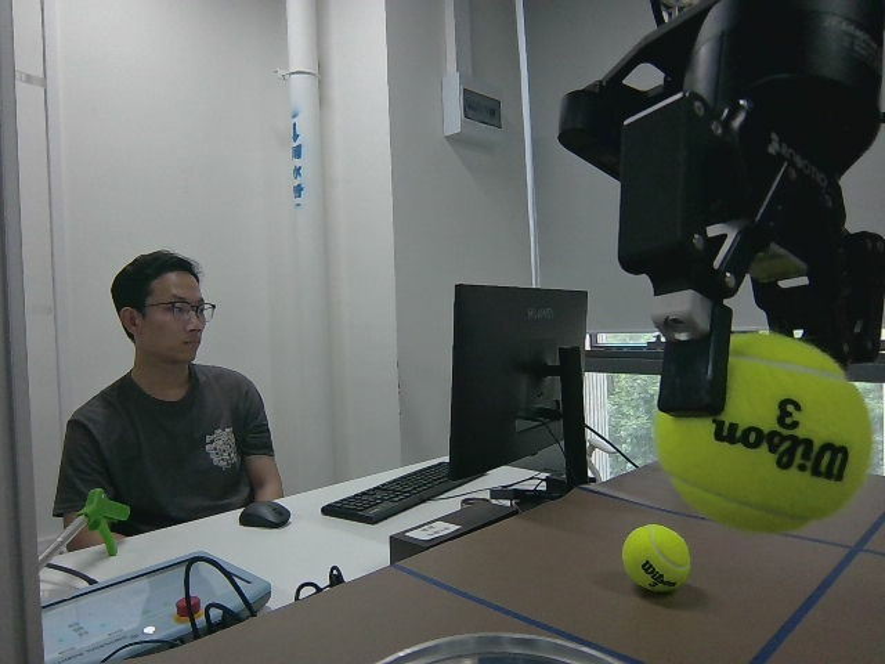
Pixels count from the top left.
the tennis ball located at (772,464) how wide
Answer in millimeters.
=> 67
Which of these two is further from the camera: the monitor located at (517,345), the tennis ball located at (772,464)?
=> monitor
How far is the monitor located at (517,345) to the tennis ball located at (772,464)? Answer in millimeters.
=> 955
